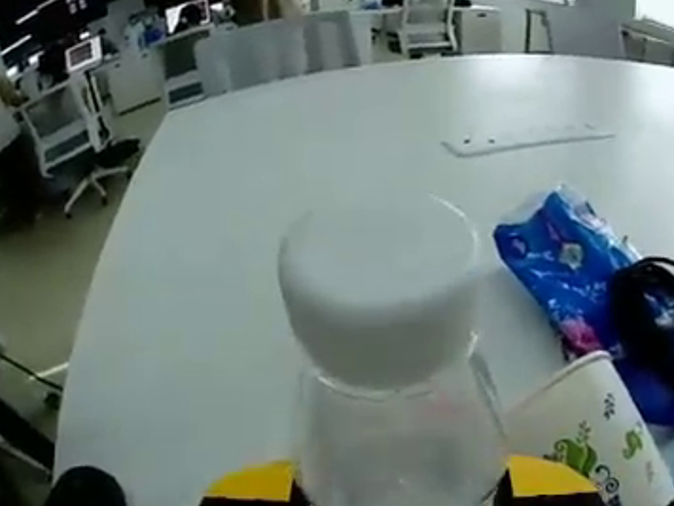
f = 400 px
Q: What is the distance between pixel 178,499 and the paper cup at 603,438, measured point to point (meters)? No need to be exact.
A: 0.23m
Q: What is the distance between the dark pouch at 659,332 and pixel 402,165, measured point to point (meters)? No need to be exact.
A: 0.34m
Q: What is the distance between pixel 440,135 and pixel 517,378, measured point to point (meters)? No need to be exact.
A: 0.39m
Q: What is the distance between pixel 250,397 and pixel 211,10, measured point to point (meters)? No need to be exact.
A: 3.25m
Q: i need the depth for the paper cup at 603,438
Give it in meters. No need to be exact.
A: 0.12m
